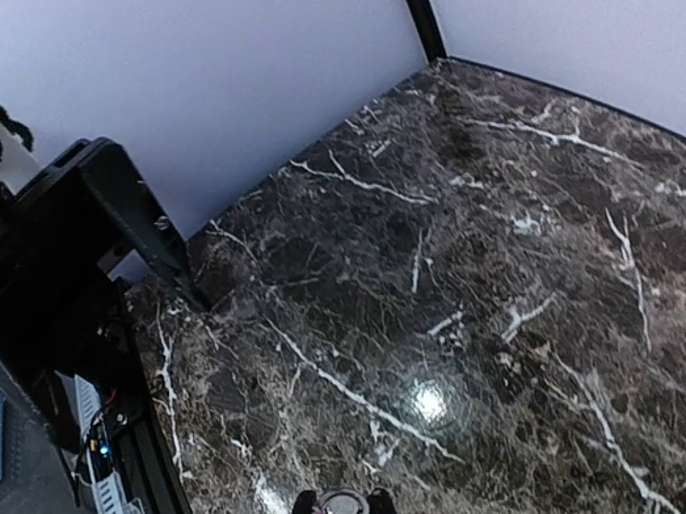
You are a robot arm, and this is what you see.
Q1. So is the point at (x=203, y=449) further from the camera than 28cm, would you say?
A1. Yes.

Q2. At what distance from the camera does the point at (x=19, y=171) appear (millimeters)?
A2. 194mm.

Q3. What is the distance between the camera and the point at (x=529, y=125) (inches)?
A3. 22.1in.

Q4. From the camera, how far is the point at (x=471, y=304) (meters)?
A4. 0.422m.

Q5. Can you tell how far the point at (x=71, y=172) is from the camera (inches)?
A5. 6.1in.

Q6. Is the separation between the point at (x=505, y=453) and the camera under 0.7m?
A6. Yes.

